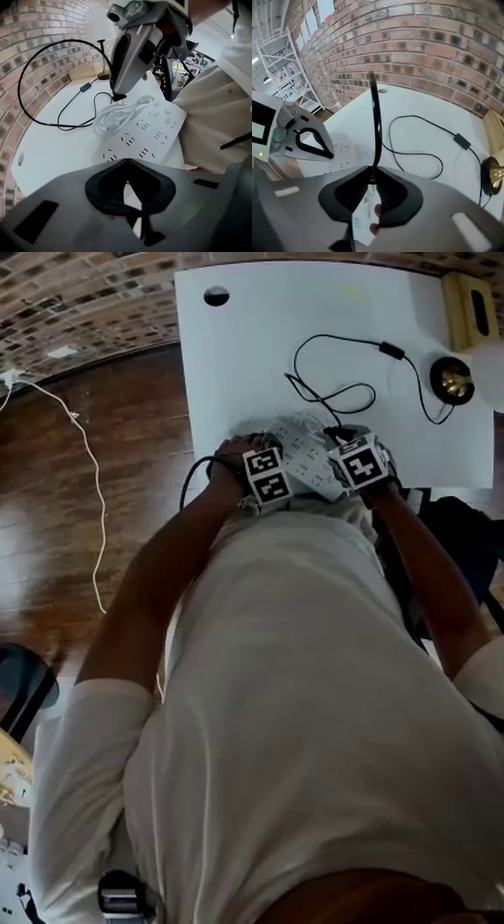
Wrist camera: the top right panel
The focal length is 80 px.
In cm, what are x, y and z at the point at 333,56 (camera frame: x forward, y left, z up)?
(51.9, 39.2, 62.8)

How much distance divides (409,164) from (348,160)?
160 mm

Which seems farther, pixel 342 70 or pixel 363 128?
pixel 342 70

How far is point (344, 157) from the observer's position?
0.204 metres

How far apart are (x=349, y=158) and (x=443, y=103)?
0.467 metres

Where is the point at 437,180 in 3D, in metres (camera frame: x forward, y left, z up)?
(0.145, -0.146, -0.131)

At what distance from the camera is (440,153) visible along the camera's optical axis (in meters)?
0.188

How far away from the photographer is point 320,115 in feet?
5.289

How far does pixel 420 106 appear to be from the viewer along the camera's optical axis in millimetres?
321

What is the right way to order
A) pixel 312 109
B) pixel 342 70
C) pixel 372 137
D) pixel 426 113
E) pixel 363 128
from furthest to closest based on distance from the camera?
pixel 312 109 → pixel 342 70 → pixel 426 113 → pixel 363 128 → pixel 372 137

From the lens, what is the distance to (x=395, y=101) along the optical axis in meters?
0.356

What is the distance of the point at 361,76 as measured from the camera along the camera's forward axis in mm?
548

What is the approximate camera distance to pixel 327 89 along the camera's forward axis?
0.986 m

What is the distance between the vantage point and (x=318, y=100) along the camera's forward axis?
4.976 feet

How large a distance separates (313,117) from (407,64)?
45.6 centimetres

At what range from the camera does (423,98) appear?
0.359 meters

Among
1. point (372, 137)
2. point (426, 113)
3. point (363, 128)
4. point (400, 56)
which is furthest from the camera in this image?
point (400, 56)

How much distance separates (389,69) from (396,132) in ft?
1.270

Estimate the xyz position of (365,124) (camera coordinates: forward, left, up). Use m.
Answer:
(0.279, 0.046, 0.005)

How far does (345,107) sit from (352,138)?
0.622ft

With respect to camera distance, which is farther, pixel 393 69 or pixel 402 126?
pixel 393 69

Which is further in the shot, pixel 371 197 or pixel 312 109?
pixel 312 109

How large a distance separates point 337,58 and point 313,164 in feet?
2.603
